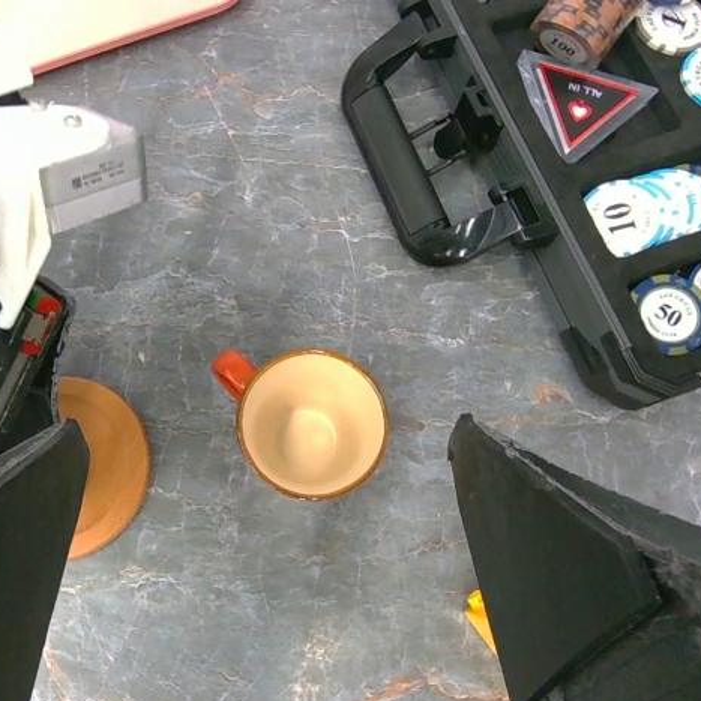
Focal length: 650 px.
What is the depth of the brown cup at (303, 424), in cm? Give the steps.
Real size: about 6.4 cm
Endpoints: (236, 424), (388, 424)
Size in the image = 388 - 236 = 152 px
Depth = focal length * real size / size in the image = 650 * 6.4 / 152 = 27.4 cm
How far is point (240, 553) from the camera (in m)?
0.311
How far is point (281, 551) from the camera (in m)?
0.312
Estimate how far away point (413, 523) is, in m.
0.317
